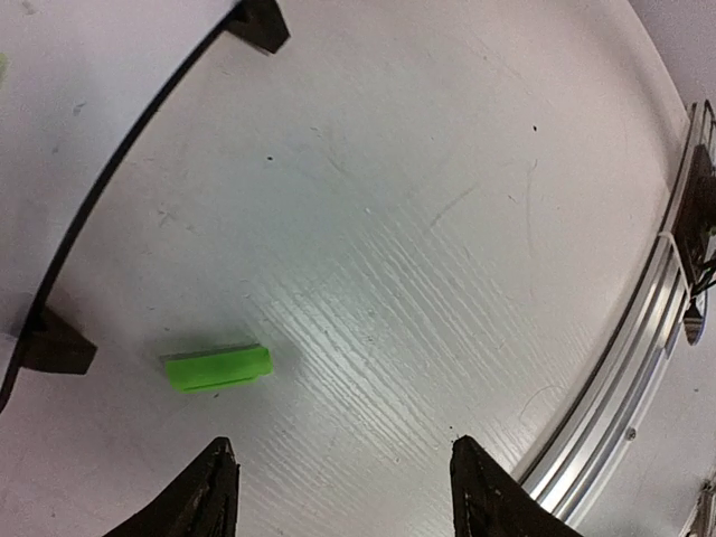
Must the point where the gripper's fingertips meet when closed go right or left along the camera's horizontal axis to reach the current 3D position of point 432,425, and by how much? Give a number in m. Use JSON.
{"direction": "right", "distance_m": 0.043}

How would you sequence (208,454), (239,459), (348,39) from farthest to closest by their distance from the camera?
1. (348,39)
2. (239,459)
3. (208,454)

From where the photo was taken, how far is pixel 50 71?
2.77 inches

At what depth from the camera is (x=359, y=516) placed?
16.4cm

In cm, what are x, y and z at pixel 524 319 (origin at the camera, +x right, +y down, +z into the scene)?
(10.3, 3.4, 20.5)

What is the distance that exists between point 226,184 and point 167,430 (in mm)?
106

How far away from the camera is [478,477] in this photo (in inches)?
2.90

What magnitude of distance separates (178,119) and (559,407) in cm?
27.7

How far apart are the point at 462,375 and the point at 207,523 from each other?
0.490 feet

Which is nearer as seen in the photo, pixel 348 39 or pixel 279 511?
pixel 279 511

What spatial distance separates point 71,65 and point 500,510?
0.149 meters

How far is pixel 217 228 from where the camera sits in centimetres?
14.8

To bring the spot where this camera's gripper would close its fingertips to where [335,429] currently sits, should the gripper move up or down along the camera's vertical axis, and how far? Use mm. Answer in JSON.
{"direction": "down", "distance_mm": 24}

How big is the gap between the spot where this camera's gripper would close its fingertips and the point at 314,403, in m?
0.068

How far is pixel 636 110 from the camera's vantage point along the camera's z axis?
28.2cm

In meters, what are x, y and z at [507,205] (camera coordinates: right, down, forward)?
(0.091, -0.032, 0.203)

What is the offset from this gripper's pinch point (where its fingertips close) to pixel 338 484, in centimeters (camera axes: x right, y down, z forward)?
(-0.5, 5.5, 6.8)

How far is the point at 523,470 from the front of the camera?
205mm

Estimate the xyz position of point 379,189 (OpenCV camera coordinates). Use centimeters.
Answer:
(1.5, -3.3, 17.4)

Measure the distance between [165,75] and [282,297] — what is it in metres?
0.100

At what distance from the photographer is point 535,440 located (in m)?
0.208

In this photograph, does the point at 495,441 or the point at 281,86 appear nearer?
the point at 281,86

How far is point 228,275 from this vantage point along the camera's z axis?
14.9 cm

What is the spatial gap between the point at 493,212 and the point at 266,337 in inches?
5.35

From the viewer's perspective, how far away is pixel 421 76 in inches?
7.33

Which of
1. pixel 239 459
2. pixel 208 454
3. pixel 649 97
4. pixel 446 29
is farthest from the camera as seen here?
pixel 649 97

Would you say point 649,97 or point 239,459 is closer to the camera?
point 239,459
